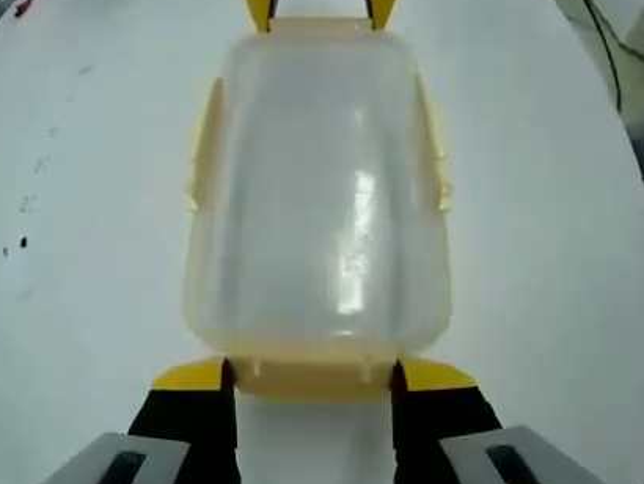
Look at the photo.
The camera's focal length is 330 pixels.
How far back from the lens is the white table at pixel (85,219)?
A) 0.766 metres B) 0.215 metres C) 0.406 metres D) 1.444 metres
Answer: B)
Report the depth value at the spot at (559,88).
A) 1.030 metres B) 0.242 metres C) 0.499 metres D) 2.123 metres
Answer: B)
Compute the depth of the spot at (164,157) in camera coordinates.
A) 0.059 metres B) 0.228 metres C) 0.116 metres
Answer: B)
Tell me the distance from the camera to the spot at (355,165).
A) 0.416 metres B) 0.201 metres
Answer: B)
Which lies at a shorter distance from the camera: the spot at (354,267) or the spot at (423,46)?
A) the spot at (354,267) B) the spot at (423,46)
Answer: A)
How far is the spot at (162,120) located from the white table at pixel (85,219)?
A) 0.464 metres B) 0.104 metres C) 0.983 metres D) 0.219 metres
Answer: B)
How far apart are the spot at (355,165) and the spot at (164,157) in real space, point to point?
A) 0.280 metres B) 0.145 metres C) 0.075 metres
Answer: B)
